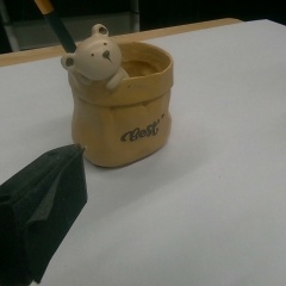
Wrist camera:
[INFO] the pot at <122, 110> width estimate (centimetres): 7.1
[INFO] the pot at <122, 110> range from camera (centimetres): 17.9
